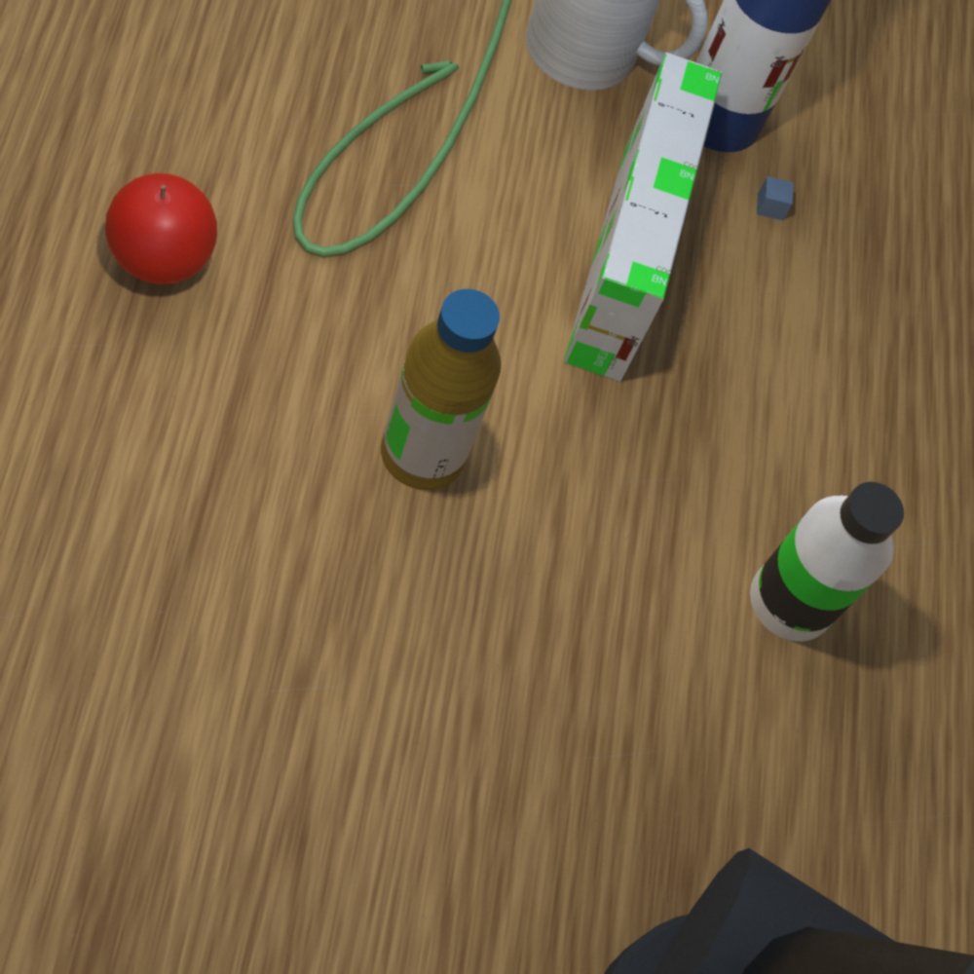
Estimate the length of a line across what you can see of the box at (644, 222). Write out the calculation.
Real span ≈ 20.2 cm
Edge pixels: (600, 374), (691, 61)
Span in pixels = sqrt((691 - 600)^2 + (374 - 61)^2) = 326 px
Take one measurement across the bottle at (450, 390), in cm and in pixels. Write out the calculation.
Real span ≈ 4.9 cm
Edge pixels: (401, 374), (488, 403)
Span in pixels = sqrt((488 - 401)^2 + (403 - 374)^2) = 92 px
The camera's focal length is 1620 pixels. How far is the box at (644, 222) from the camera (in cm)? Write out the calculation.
Distance from the camera = focal length * real span / span in pixels = 1620 * 20.2 / 326 = 100.4 cm
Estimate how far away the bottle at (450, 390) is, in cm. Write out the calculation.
Distance from the camera = focal length * real span / span in pixels = 1620 * 4.9 / 92 = 86.3 cm
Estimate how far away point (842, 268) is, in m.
1.071
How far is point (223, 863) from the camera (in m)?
0.814
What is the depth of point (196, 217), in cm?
92.3
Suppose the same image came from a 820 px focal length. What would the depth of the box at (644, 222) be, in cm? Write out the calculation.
Distance from the camera = focal length * real span / span in pixels = 820 * 20.2 / 326 = 50.8 cm
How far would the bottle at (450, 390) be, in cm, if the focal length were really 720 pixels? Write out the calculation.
Distance from the camera = focal length * real span / span in pixels = 720 * 4.9 / 92 = 38.3 cm
